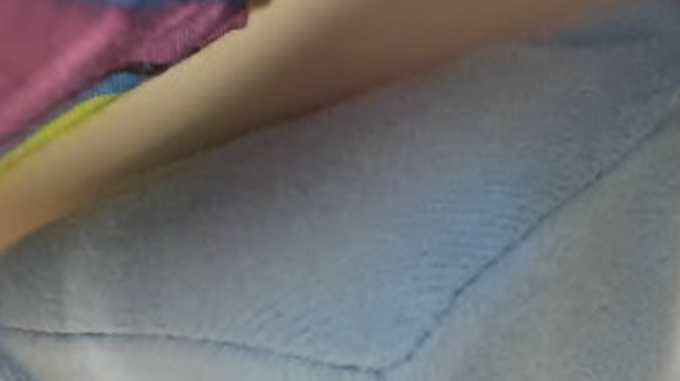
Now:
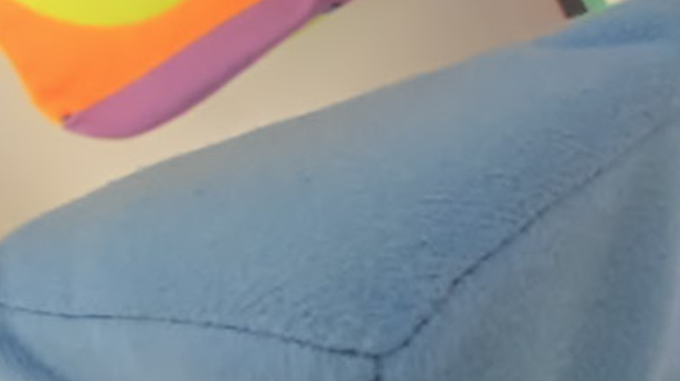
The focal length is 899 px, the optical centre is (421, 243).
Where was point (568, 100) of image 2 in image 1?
moved
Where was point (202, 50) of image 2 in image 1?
out of view
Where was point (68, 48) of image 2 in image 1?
out of view
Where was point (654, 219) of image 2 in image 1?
moved
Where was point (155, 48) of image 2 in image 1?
out of view
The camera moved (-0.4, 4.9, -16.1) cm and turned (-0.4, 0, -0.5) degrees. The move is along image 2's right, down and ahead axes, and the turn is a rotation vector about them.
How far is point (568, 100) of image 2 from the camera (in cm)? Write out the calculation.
In image 1: it moved, so can't triangulate
Depth by eye ≈ 9.1 cm
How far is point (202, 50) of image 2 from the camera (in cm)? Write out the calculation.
In image 1: out of view, so can't triangulate
Depth by eye ≈ 20.7 cm
